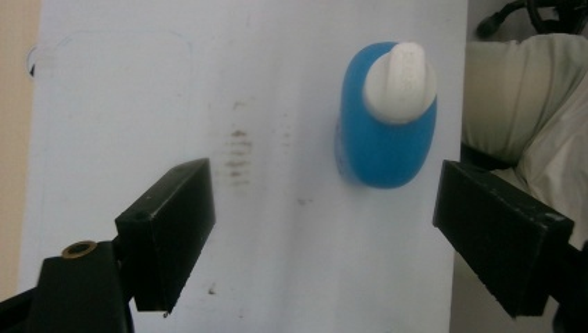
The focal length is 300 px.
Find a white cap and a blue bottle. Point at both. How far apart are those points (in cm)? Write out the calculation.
White cap: at (401, 81), depth ≈ 13.3 cm
Blue bottle: at (388, 93), depth ≈ 13.6 cm
Gap across the image ≈ 0.7 cm
Depth gap = 13.6 - 13.3 = 0.3 cm
Distance = sqrt(gap across the image^2 + depth gap^2) = sqrt(0.7^2 + 0.3^2) = 0.8 cm
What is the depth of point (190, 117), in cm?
34.5
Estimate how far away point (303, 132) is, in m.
0.330
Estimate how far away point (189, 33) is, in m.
0.349
